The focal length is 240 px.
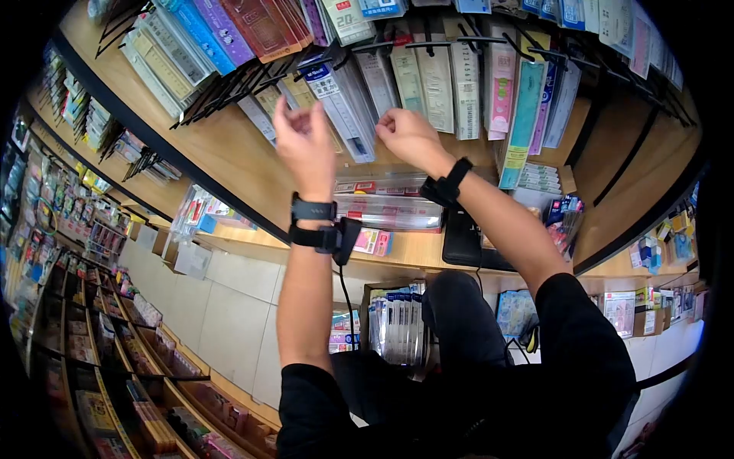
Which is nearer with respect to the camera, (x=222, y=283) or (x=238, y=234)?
(x=238, y=234)

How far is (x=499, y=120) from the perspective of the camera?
0.32 metres

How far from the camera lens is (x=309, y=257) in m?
0.29

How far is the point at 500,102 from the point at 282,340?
1.624 ft

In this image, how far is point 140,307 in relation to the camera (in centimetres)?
151.5

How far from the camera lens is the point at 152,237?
1.46m

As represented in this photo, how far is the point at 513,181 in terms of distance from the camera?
17.39 inches

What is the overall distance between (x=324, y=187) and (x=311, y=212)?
0.112 feet

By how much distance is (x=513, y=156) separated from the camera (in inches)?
14.64

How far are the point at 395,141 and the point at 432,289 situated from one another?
39.3 cm

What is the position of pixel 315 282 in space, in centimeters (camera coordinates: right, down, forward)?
(-5.2, 7.1, 29.4)

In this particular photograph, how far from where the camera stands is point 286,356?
278 millimetres

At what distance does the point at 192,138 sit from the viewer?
38.6 cm

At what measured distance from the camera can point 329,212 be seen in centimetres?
29.3

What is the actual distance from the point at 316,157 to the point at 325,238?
100 millimetres

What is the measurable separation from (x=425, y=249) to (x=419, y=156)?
388 mm

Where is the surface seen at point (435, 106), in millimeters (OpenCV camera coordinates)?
(145, -220, 374)

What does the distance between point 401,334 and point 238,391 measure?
106.2 cm

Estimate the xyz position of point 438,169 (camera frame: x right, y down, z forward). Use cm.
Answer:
(11.2, -7.8, 30.2)
